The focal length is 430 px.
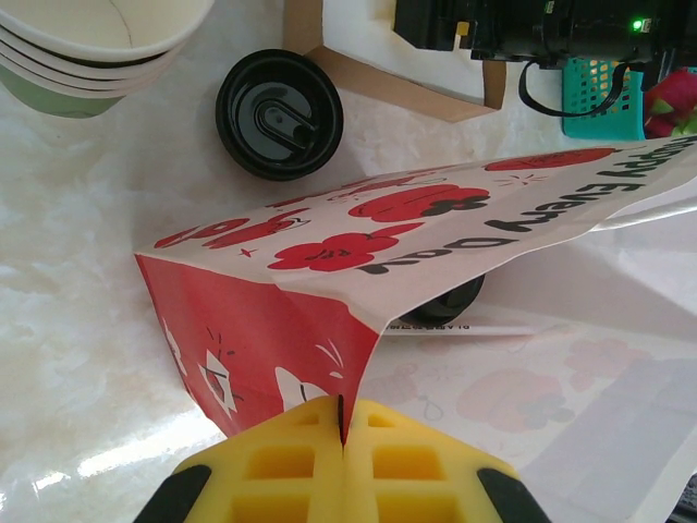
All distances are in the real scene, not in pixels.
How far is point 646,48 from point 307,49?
21.4 cm

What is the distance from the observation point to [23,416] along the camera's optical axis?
254 millimetres

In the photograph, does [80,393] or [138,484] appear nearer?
[80,393]

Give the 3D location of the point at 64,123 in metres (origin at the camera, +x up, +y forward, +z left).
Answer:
(0.086, 0.259, 0.169)

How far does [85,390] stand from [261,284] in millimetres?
230

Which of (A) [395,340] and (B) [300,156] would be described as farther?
(B) [300,156]

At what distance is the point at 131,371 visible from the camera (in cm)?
28.7

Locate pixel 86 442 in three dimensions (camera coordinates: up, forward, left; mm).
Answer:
(-115, 274, 165)

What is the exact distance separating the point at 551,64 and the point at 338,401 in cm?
31.0

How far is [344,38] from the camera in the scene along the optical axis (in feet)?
1.138

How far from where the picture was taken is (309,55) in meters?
0.316

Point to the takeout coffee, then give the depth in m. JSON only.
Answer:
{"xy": [279, 113], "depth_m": 0.316}

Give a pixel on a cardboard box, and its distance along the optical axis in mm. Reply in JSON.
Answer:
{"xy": [392, 89], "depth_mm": 374}

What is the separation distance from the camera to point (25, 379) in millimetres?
254

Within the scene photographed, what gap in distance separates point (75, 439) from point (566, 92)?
0.650 meters

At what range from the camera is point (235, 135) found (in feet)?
0.964

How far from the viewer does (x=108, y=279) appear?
0.276 metres

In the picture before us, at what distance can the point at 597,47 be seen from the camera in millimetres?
259

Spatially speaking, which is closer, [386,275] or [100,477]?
[386,275]
